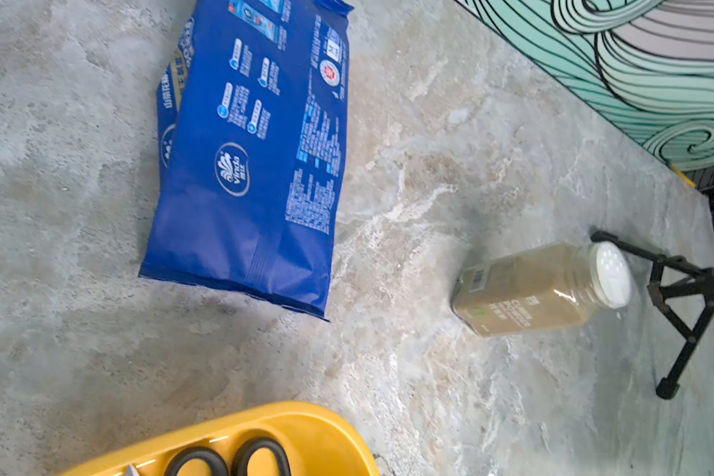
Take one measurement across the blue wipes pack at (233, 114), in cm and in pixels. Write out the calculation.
Actual span ≈ 11.8 cm
Edge pixels: (157, 105), (346, 129)
Span in the image = √((346 − 157)² + (129 − 105)²) = 191 px
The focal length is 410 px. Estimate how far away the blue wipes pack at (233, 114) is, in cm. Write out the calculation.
Distance from the camera = focal length × actual span ÷ span in the image = 410 × 11.8 ÷ 191 = 25.3 cm
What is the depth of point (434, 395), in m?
0.305
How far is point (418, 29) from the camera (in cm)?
37.9
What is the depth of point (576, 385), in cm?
39.3
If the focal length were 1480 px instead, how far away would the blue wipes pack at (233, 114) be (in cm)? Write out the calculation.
Distance from the camera = focal length × actual span ÷ span in the image = 1480 × 11.8 ÷ 191 = 91.4 cm
